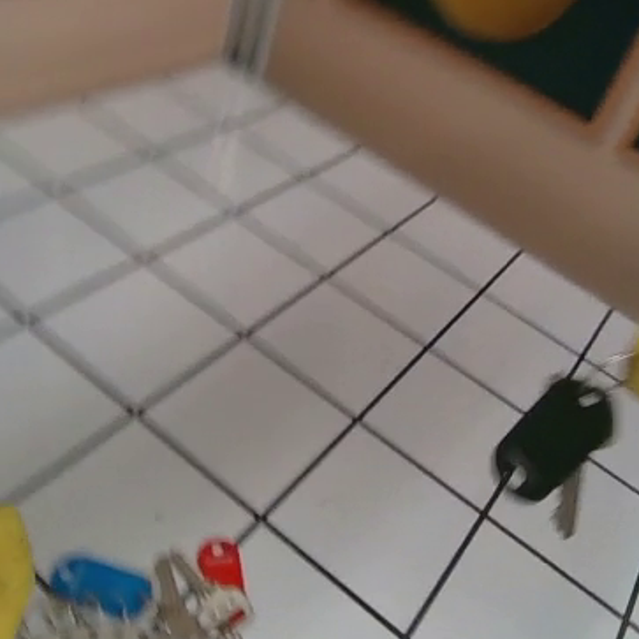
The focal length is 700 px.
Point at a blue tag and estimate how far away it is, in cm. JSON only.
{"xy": [94, 581], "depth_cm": 33.6}
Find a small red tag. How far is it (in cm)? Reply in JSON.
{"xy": [220, 565], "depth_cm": 36.3}
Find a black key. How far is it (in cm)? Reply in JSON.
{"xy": [560, 437], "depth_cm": 20.9}
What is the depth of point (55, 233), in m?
0.51
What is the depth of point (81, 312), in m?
0.46
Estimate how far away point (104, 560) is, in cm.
34.8
